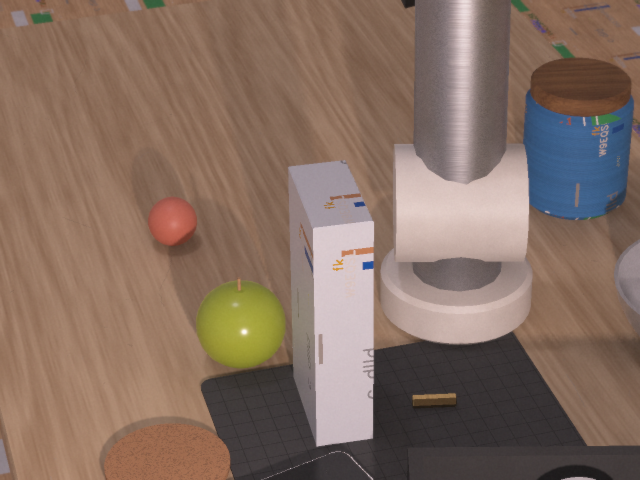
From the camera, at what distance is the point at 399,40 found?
70.59 inches

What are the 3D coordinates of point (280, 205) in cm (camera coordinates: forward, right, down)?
(152.0, -3.4, -3.0)

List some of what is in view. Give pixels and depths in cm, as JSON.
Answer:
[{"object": "box", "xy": [332, 301], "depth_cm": 117.5}, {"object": "ball", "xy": [172, 221], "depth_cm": 144.1}]

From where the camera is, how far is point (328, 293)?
1.171 metres

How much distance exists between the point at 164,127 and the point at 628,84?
17.27 inches

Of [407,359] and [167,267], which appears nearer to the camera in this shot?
[407,359]

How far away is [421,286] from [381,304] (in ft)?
0.149

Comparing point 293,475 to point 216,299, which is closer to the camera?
point 293,475

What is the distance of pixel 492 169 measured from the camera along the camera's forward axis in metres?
1.298

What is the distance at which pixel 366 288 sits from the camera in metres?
1.175

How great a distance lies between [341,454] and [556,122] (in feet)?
1.238

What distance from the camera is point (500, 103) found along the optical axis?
50.51 inches

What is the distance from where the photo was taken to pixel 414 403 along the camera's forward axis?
1269 millimetres

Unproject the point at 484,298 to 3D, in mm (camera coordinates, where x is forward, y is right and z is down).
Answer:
(1329, 123, 44)

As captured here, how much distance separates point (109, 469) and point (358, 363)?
0.185m

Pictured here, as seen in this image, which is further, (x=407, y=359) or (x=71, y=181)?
(x=71, y=181)

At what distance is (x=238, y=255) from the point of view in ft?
4.769

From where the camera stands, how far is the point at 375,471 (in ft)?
3.982
